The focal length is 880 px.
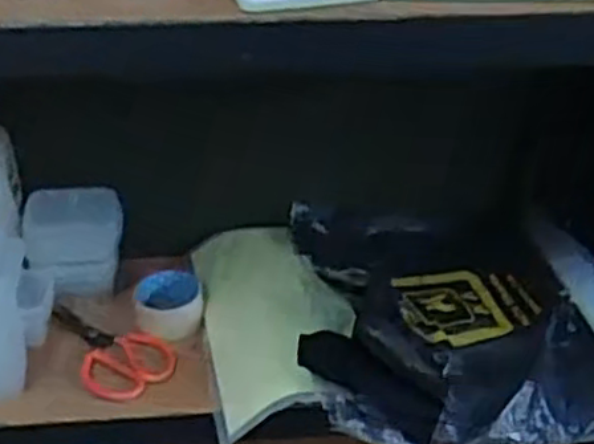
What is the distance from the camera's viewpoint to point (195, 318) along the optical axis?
3.564 ft

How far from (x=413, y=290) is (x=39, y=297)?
467 mm

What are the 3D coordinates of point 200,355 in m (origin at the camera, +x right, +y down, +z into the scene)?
(-0.111, 0.155, 1.021)

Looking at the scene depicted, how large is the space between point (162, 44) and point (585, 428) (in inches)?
23.01

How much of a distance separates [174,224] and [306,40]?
46.9cm

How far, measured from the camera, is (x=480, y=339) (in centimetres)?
102.6

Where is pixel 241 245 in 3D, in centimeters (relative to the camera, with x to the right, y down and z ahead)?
(-7.1, 3.1, 113.2)

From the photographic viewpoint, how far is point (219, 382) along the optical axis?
3.259 feet

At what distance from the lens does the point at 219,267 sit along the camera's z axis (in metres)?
1.09

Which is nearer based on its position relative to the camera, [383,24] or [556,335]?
[383,24]

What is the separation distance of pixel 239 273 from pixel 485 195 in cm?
35.3

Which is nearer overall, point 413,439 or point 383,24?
point 383,24

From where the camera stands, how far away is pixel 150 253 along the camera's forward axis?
1.22 meters

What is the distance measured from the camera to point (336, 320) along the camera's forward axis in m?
1.06

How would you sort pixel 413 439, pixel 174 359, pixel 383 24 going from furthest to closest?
pixel 174 359 → pixel 413 439 → pixel 383 24

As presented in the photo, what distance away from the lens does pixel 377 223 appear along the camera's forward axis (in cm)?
119.5

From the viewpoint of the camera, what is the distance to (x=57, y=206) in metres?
1.06

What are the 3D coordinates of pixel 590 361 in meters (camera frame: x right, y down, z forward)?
(0.335, 0.159, 0.997)

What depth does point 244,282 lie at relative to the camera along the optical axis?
107.8 centimetres

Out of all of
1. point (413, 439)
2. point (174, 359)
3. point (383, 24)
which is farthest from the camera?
point (174, 359)

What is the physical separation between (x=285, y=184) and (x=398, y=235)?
204 millimetres

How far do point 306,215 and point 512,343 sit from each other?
319 millimetres

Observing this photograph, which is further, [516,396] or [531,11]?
[516,396]
